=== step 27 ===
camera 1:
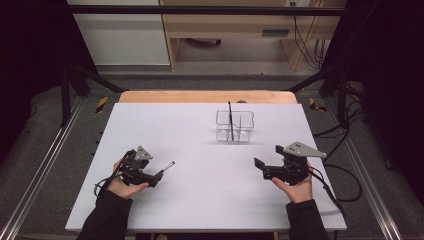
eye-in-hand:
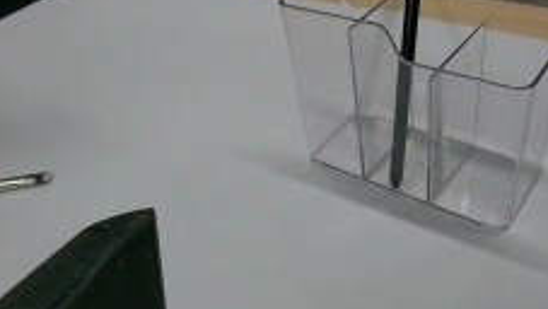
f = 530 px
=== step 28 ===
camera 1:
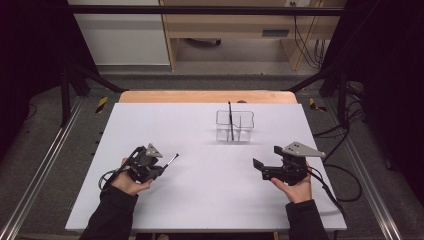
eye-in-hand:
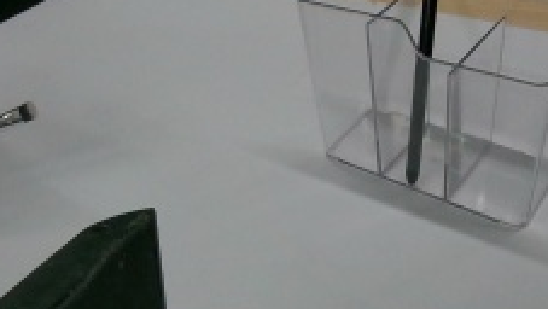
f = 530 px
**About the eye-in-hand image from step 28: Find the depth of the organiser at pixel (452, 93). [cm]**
The range from the camera to the organiser at pixel (452, 93) is 22.6 cm.

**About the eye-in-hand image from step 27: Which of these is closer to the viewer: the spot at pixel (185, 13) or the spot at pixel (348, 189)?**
Between the spot at pixel (185, 13) and the spot at pixel (348, 189), the one more in the foreground is the spot at pixel (348, 189).

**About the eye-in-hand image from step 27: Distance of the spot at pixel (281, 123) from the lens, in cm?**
Looking through the camera, the spot at pixel (281, 123) is about 36.0 cm away.

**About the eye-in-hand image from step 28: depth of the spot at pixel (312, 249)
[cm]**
Looking through the camera, the spot at pixel (312, 249) is about 26.6 cm away.

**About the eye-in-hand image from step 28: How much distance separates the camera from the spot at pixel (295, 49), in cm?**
Looking through the camera, the spot at pixel (295, 49) is about 43.3 cm away.

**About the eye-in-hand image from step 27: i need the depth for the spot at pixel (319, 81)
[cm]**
The spot at pixel (319, 81) lies at roughly 27.5 cm from the camera.

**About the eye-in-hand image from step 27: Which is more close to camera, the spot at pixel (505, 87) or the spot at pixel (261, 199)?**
Between the spot at pixel (505, 87) and the spot at pixel (261, 199), the one closer to the camera is the spot at pixel (505, 87).

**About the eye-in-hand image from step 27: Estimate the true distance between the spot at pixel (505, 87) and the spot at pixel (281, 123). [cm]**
The distance separating the spot at pixel (505, 87) and the spot at pixel (281, 123) is roughly 18.0 cm.

